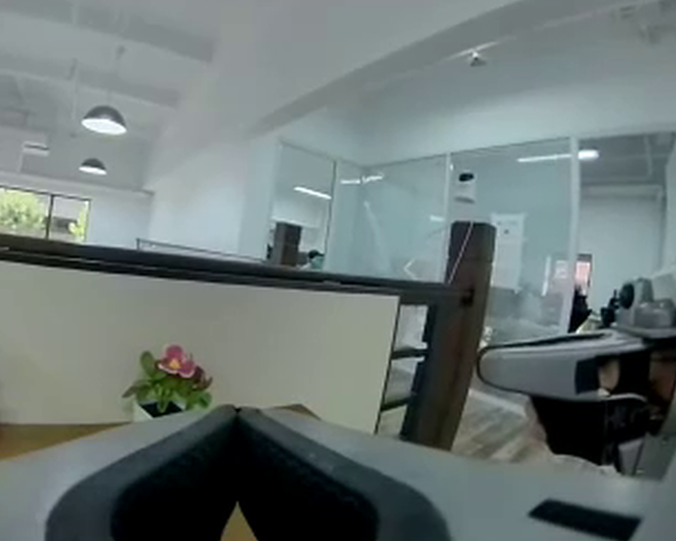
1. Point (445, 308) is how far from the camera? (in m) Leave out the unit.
1.26
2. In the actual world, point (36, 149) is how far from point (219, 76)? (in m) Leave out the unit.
3.06
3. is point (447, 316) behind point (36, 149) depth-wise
no
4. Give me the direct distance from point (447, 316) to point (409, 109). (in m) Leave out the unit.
3.18
